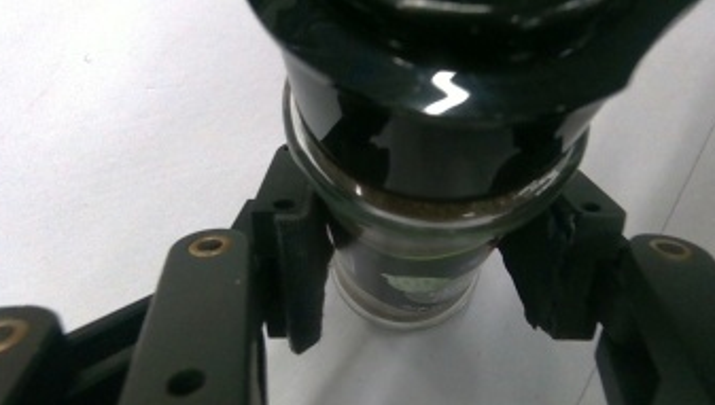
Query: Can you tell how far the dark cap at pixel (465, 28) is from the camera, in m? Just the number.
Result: 0.033
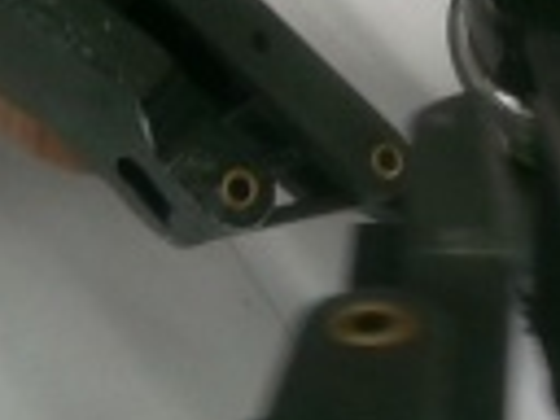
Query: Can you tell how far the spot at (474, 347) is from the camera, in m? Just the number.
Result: 0.074
